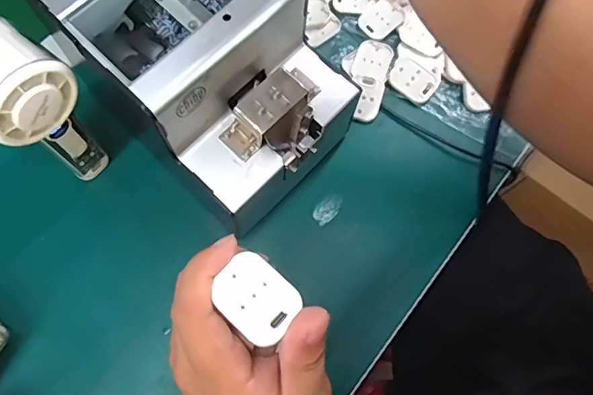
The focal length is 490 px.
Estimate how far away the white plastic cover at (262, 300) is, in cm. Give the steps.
Edges: (218, 273), (284, 336)
True size ~ 4.1 cm
Size in pixels = sqrt((284 - 218)**2 + (336 - 273)**2) = 91 px
Depth = focal length * true size / size in pixels = 490 * 4.1 / 91 = 22.1 cm
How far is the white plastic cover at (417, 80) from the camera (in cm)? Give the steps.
Edges: (392, 67), (433, 94)
True size ~ 4.2 cm
Size in pixels = sqrt((433 - 392)**2 + (94 - 67)**2) = 49 px
Depth = focal length * true size / size in pixels = 490 * 4.2 / 49 = 42.0 cm
